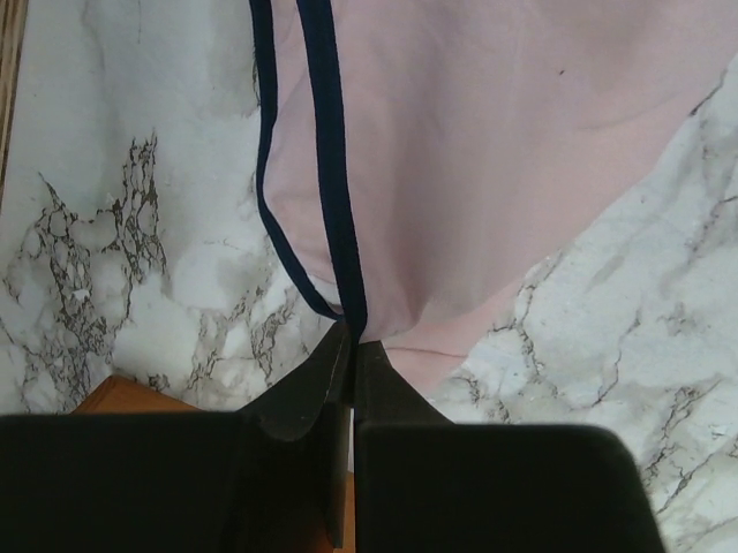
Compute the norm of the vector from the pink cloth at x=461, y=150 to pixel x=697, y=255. My estimate is 11 cm.
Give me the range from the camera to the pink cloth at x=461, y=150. About 16 cm.
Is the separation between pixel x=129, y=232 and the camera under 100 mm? no
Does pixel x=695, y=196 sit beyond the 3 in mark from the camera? yes
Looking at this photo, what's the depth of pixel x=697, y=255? It's 18 cm away.
